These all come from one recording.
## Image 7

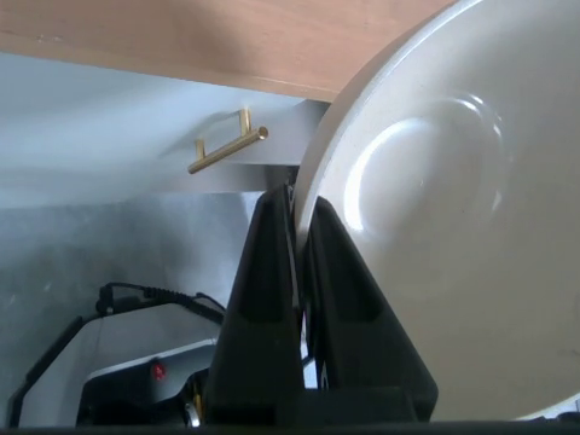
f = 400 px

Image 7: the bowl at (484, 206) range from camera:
163 mm.
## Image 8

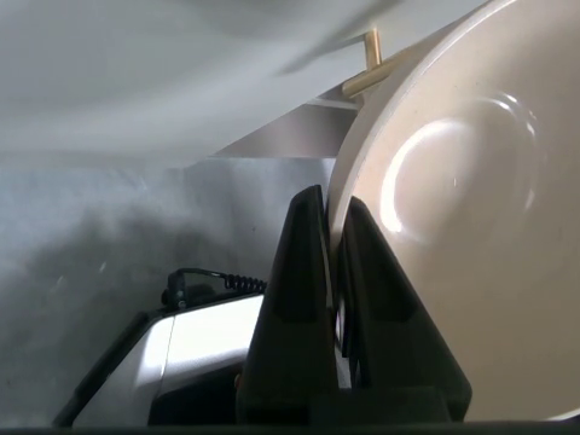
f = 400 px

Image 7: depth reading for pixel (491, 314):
155 mm.
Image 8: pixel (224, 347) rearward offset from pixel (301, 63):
270 mm.
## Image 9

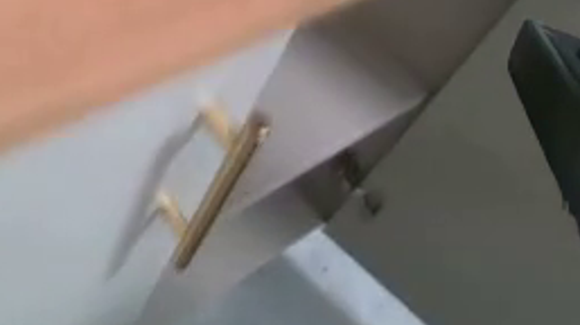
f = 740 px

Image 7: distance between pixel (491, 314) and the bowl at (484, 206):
43 mm.
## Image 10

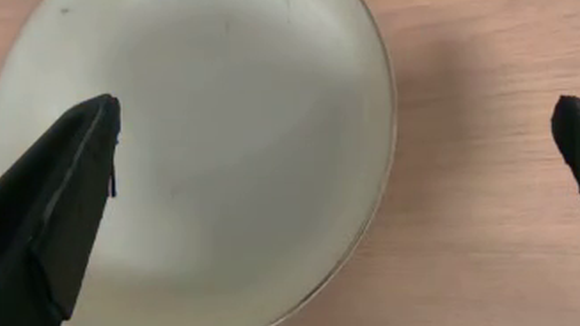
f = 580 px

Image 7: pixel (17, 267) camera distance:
733 mm.
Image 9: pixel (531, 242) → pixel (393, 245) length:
179 mm.
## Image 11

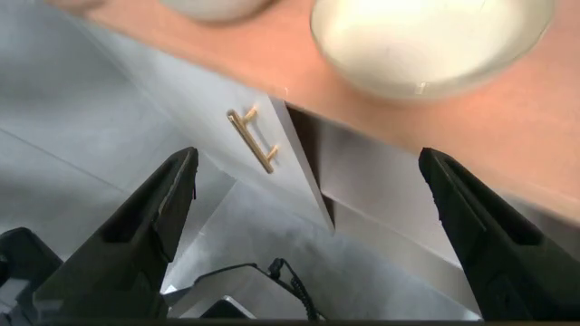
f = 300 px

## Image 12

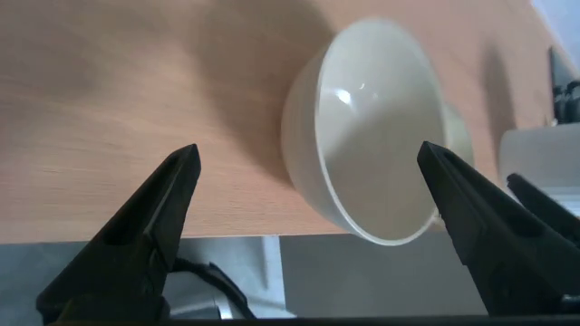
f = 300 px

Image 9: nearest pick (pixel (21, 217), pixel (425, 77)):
Pixel (21, 217).
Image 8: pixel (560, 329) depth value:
145 mm.
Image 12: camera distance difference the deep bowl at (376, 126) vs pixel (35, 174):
112 mm.
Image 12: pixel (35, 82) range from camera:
124 mm.
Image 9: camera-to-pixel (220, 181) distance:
353 mm.
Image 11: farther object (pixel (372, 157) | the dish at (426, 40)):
Pixel (372, 157).
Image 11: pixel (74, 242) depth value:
673 mm.
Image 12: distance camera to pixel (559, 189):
437 mm.
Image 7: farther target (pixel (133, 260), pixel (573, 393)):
Pixel (133, 260).
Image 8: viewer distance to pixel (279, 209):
850 mm.
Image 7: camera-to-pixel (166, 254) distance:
934 mm.
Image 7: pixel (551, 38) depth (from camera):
131 mm.
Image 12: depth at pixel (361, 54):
197 mm.
